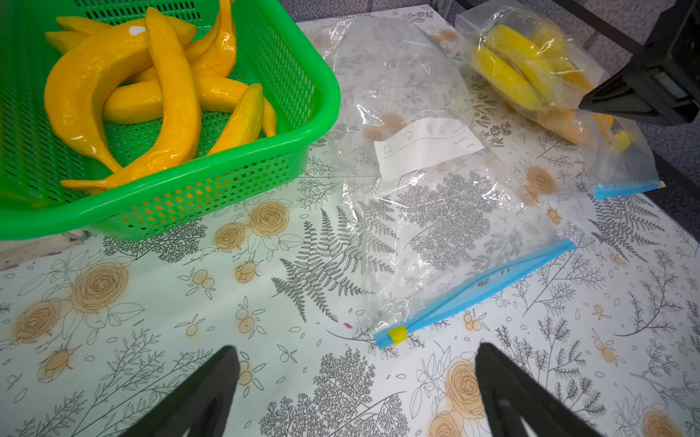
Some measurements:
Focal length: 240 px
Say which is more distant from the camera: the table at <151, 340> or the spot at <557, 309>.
the spot at <557, 309>

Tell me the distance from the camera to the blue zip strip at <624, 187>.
0.351 m

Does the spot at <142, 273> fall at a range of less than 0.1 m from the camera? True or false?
false

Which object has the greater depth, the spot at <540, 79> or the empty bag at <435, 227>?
the spot at <540, 79>

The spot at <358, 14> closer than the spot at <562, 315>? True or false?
false

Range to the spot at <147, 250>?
0.228 m

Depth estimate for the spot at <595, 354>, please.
0.243 m

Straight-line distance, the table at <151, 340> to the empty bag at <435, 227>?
0.284 m

